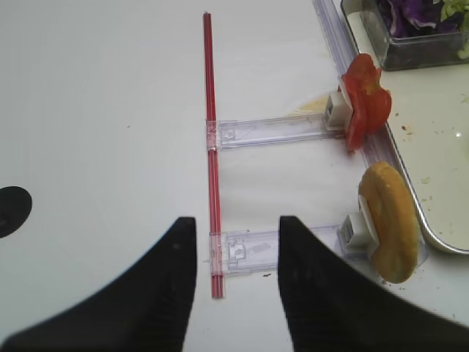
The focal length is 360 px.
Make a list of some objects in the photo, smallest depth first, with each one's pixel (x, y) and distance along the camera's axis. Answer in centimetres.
red stick: [218, 288], 31.7 cm
metal tray: [447, 235], 32.6 cm
red toy tomato: [371, 103], 35.7 cm
black oval object: [15, 202], 38.1 cm
clear plastic container: [392, 53], 42.1 cm
purple cabbage: [403, 18], 45.3 cm

